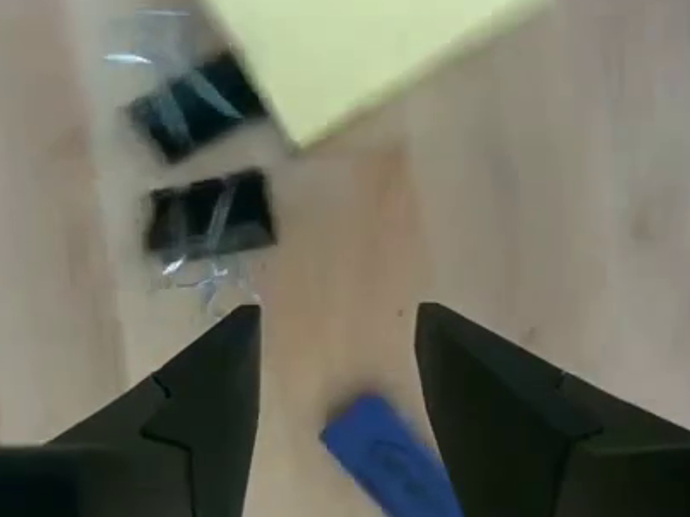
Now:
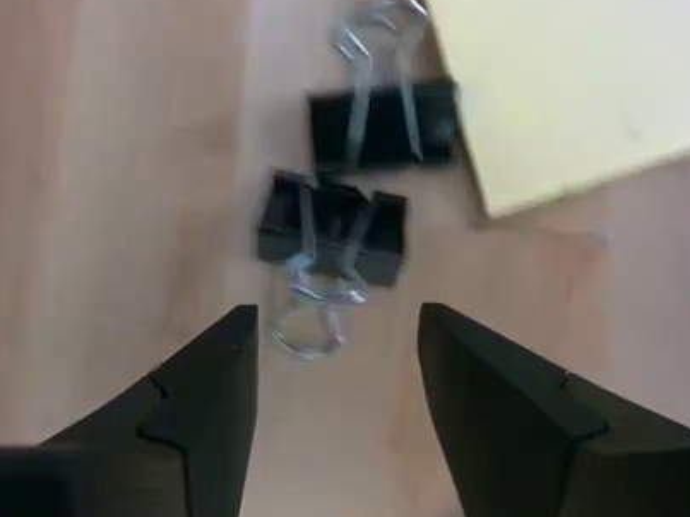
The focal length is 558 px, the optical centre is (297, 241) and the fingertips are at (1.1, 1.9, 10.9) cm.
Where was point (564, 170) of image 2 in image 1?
[350, 89]
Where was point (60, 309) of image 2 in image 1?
[3, 308]
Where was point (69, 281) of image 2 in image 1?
[3, 286]
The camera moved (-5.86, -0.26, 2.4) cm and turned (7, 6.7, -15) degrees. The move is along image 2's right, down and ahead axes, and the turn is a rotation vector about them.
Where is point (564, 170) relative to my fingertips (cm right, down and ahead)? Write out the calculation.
Match in image 1: (350, 89)
Lens distortion: small
Without the rotation = (350, 89) rotated by (-7, -6.7, 15) degrees = (312, 170)
Disparity in x = 312 - 564 = -252 px
Pixels from centre = 312 - 297 = 15 px
Depth = (focal length * move right - pixels from centre * move ahead) / disparity = (558 * (-5.86) - 15 * 2.4) / (-252) = (-3269.88 - 36) / (-252) = -3305.88 / (-252) = 13.1 cm
Right of the camera = (x - centre x) * depth / focal length = (564 - 297) * 13.1 / 558 = 6.3 cm
Down from the camera = (y - centre y) * depth / focal length = (170 - 241) * 13.1 / 558 = -1.7 cm
From the fingertips = (right, down, depth) - fingertips = (6.3, -1.7, 13.1) - (1.1, 1.9, 10.9) = (5.2, -3.6, 2.2) cm
Would the fingertips close on that exact spot? no
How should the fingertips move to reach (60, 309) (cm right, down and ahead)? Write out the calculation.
Match in image 1: (3, 308)
Lens distortion: small
Without the rotation = (3, 308) rotated by (-7, -6.7, 15) degrees = (-108, 290)
Disparity in x = -108 - 60 = -168 px
Pixels from centre = -108 - 297 = -405 px
Depth = (focal length * move right - pixels from centre * move ahead) / disparity = (558 * (-5.86) - (-405) * 2.4) / (-168) = (-3269.88 - (-972)) / (-168) = -2297.88 / (-168) = 13.7 cm
Right of the camera = (x - centre x) * depth / focal length = (60 - 297) * 13.7 / 558 = -5.8 cm
Down from the camera = (y - centre y) * depth / focal length = (309 - 241) * 13.7 / 558 = 1.7 cm
From the fingertips = (right, down, depth) - fingertips = (-5.8, 1.7, 13.7) - (1.1, 1.9, 10.9) = (-6.9, -0.2, 2.8) cm
Would the fingertips close on that exact spot? no
